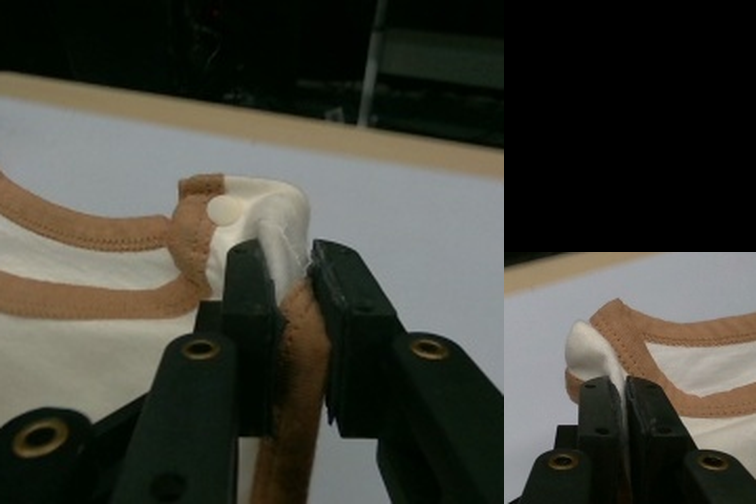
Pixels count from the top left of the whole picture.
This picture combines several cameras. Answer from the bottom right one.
1. Which has the lower depth value, the point at (x=587, y=424) or the point at (x=708, y=417)?
The point at (x=587, y=424).
2. Which has the lower depth value, the point at (x=652, y=399) or the point at (x=733, y=493)?
The point at (x=733, y=493).
3. Which has the lower depth value, the point at (x=512, y=369) or the point at (x=527, y=422)?
The point at (x=527, y=422).
4. Estimate how far from the lens the point at (x=690, y=303) is. Use cm.
35.0 cm.
5. Based on this photo, what's the distance between the point at (x=733, y=493) and the point at (x=652, y=399) (cm)?
3.6 cm.
